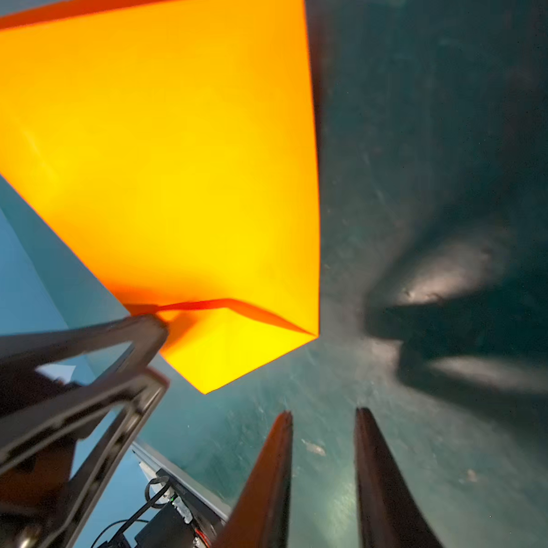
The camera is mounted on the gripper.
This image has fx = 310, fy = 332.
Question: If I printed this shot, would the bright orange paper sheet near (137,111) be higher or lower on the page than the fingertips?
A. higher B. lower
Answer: A.

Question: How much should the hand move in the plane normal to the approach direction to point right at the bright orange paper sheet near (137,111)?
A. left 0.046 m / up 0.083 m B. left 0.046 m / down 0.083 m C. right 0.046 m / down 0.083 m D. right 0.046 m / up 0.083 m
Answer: A.

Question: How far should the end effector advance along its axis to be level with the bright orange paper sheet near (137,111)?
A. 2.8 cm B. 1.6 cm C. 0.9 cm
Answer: A.

